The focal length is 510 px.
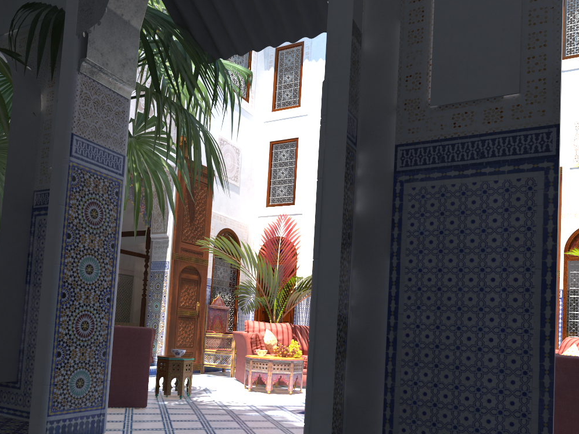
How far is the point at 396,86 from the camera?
1.76 metres

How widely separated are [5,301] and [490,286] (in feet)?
6.99

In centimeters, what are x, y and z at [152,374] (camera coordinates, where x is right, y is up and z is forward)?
(-151, -172, 542)

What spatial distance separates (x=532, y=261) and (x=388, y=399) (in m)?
0.58

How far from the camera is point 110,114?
226cm

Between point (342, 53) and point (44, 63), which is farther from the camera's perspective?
point (44, 63)

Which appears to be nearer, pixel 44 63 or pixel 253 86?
pixel 44 63

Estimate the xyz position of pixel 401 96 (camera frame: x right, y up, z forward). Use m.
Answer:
(0.36, 0.38, 1.73)

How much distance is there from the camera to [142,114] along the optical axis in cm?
362

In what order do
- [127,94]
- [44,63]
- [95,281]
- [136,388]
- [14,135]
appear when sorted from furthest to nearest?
[136,388], [44,63], [14,135], [127,94], [95,281]

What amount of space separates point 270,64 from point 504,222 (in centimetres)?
695

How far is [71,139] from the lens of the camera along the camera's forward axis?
2.06 m

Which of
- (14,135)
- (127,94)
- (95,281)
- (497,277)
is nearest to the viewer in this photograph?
(497,277)

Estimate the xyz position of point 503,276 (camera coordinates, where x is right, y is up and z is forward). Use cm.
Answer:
(61, -17, 145)

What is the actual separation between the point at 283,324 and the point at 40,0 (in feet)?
12.7

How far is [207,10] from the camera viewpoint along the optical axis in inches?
116

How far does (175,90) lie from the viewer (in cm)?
267

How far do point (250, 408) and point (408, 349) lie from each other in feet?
7.60

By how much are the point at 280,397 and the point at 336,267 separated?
3201 mm

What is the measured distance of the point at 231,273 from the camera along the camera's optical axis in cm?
710

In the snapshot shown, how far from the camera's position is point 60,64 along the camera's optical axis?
264 centimetres

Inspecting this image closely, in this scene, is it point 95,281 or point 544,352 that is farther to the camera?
point 95,281

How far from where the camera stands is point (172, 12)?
3.02 meters
